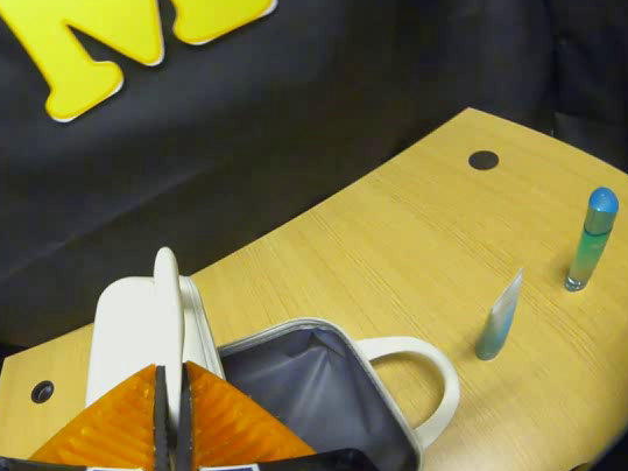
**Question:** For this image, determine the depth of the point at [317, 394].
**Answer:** 363 mm

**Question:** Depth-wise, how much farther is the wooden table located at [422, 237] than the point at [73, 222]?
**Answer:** 87 mm

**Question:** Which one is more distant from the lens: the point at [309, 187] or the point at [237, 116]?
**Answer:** The point at [309, 187]

